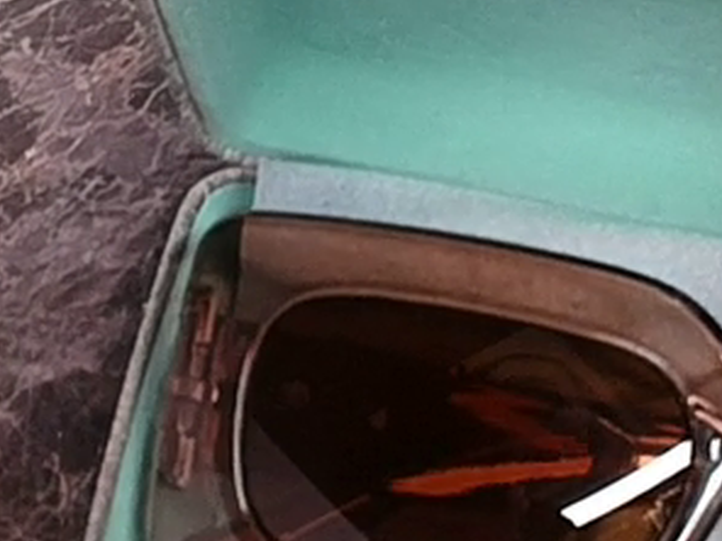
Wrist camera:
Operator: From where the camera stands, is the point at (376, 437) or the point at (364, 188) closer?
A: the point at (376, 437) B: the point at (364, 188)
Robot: A: the point at (376, 437)
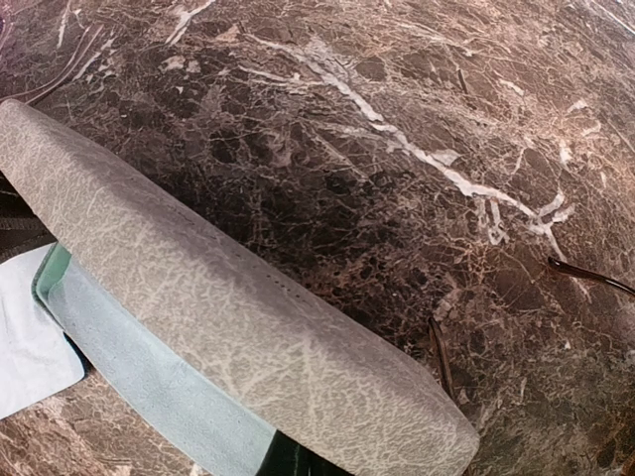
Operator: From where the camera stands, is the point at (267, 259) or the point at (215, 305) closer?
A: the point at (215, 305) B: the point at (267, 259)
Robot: A: the point at (215, 305)
